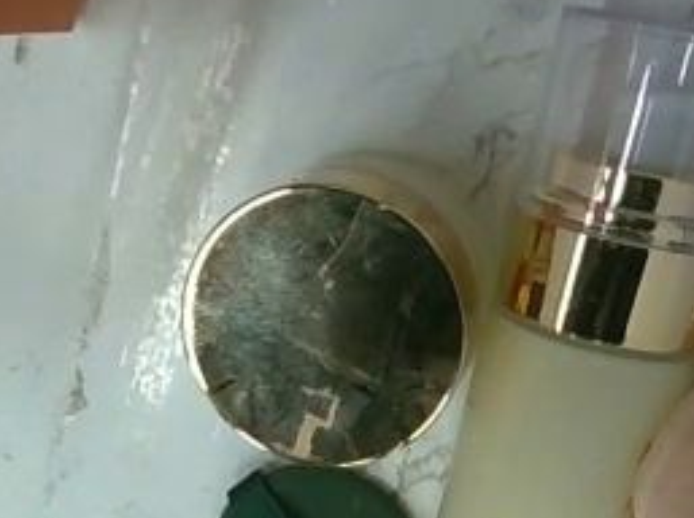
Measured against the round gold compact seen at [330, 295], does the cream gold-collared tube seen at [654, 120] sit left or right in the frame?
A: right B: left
A
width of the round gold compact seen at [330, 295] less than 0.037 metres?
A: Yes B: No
B
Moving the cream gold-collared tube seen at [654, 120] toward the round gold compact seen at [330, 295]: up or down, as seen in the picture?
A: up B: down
B
